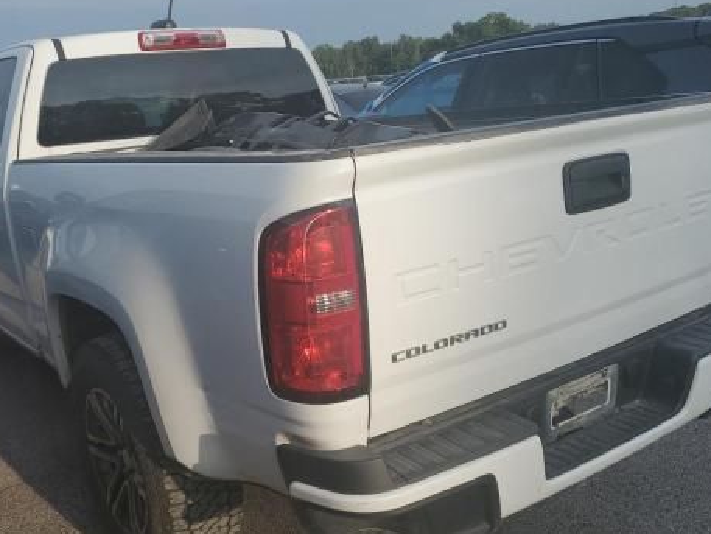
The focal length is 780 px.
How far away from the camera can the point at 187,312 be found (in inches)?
80.9

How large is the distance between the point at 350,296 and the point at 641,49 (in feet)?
12.7

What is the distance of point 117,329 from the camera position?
8.40ft

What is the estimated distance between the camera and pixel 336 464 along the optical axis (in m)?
1.85

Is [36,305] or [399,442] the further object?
[36,305]

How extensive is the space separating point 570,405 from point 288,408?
967 mm

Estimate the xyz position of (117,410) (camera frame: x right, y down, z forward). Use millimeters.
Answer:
(-767, 461, 2453)

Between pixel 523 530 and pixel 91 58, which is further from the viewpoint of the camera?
pixel 91 58

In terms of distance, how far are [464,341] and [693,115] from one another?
1.17 meters

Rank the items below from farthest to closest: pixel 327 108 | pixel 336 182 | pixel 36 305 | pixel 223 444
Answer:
pixel 327 108
pixel 36 305
pixel 223 444
pixel 336 182

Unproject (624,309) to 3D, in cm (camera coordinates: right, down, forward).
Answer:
(84, 13, 250)

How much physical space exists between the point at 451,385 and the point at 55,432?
268 centimetres

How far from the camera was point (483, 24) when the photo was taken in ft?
73.3

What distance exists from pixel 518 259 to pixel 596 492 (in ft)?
4.69

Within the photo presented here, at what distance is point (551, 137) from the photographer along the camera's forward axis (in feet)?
7.14

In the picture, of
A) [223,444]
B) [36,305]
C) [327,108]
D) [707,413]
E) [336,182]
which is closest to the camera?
[336,182]

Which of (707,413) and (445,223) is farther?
(707,413)

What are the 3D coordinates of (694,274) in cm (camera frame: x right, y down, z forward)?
(115, 3, 273)

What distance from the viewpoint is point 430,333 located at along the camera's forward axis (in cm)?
196

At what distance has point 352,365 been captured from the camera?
1.85 metres

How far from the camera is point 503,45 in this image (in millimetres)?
5756

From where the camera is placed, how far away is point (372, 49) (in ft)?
95.2

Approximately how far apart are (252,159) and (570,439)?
130 cm
